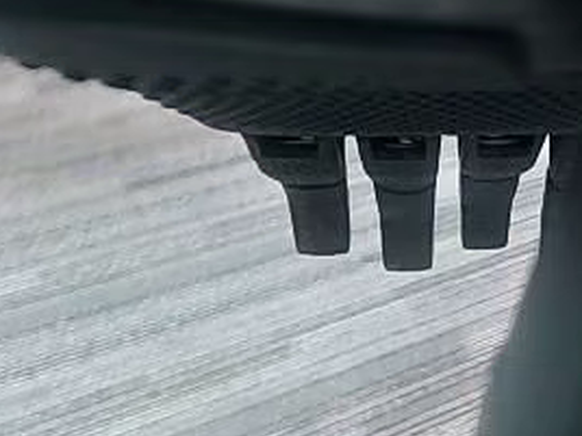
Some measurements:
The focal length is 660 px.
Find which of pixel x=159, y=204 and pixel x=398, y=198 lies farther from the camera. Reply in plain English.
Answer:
Between pixel x=159, y=204 and pixel x=398, y=198, the object deeper in the scene is pixel x=159, y=204.
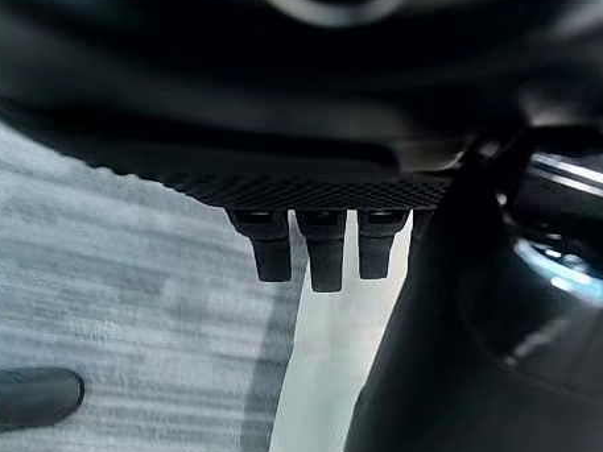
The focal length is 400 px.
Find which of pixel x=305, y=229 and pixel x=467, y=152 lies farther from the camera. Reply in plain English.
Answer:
Between pixel x=305, y=229 and pixel x=467, y=152, the object deeper in the scene is pixel x=305, y=229.
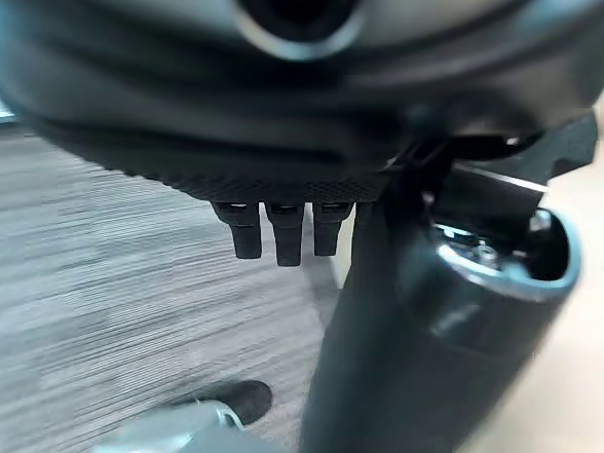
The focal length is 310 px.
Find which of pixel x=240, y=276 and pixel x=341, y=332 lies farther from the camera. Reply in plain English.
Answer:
Between pixel x=240, y=276 and pixel x=341, y=332, the object deeper in the scene is pixel x=240, y=276.
